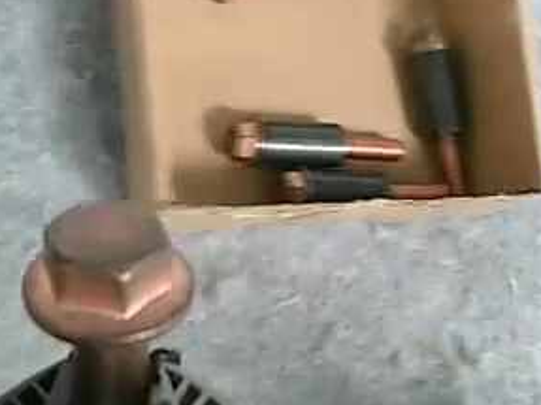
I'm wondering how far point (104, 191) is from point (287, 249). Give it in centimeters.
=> approx. 7.7 cm
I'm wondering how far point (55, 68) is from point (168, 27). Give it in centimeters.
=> approx. 5.0 cm
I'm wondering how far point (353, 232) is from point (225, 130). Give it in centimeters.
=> approx. 6.7 cm
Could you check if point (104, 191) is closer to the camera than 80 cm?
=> yes
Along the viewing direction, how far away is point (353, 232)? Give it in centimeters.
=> approx. 35.6 cm
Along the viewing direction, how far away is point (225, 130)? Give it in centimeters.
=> approx. 34.7 cm
